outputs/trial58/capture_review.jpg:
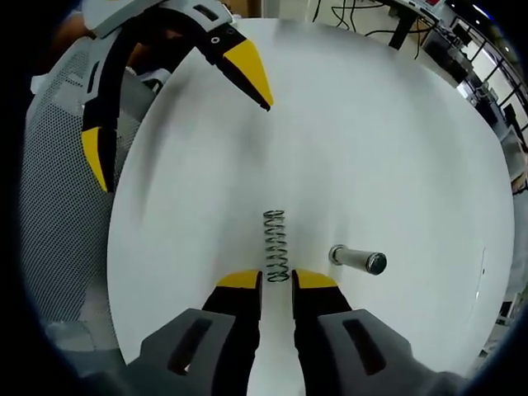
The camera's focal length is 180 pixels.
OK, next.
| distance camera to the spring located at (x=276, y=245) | 13 cm |
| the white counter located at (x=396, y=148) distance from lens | 15 cm |
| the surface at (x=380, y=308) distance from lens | 11 cm |
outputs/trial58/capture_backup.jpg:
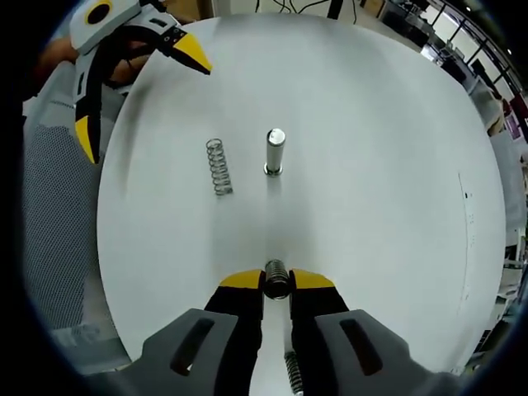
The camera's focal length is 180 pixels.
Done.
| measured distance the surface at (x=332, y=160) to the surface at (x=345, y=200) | 4 cm |
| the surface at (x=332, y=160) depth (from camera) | 16 cm |
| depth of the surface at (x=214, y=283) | 13 cm |
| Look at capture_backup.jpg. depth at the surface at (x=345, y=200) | 15 cm |
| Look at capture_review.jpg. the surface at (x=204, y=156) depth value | 15 cm |
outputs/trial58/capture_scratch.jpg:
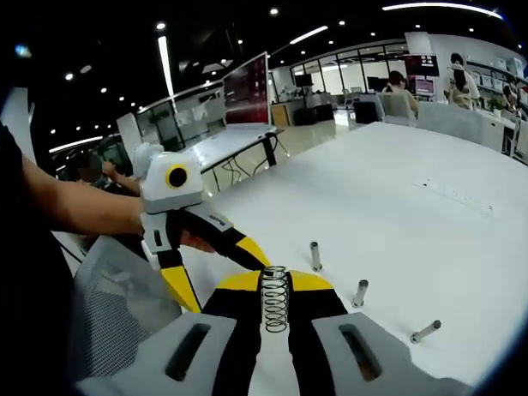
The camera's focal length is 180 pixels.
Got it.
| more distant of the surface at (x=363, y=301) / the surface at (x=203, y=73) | The surface at (x=203, y=73) |
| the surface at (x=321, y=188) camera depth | 46 cm |
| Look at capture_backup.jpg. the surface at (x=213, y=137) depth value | 16 cm |
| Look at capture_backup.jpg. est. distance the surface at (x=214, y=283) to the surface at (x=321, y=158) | 15 cm |
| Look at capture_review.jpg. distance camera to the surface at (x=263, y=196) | 14 cm |
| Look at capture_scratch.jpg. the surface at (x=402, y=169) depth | 42 cm |
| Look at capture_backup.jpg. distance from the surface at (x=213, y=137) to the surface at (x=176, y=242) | 11 cm |
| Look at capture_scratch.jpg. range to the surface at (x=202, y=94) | 446 cm |
